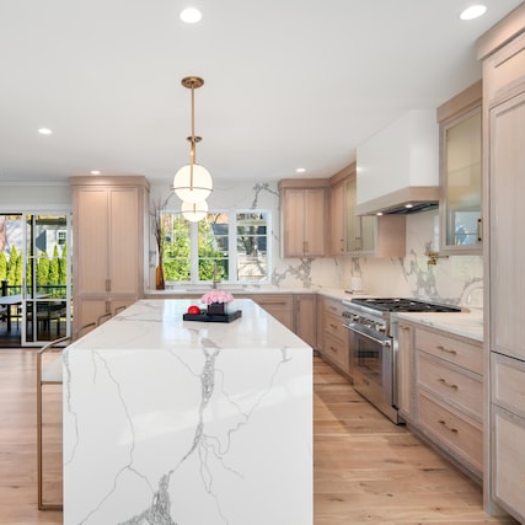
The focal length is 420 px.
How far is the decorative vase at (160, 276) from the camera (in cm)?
568.6
